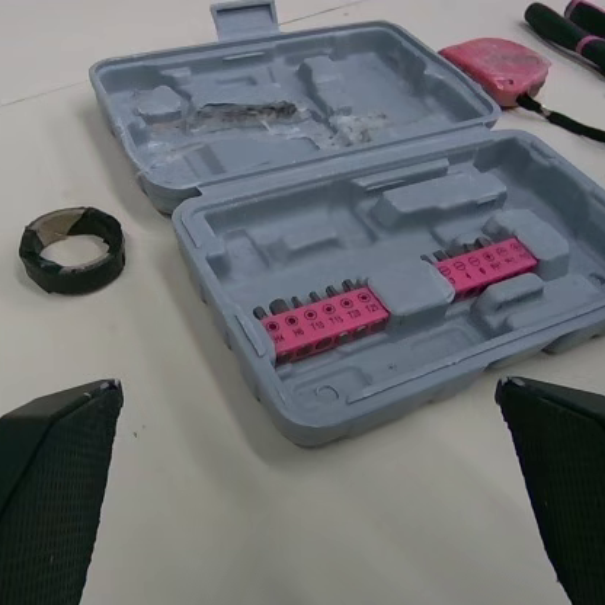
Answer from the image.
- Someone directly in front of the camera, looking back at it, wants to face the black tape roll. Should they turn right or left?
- Right.
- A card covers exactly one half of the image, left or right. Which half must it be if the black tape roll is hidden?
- Left.
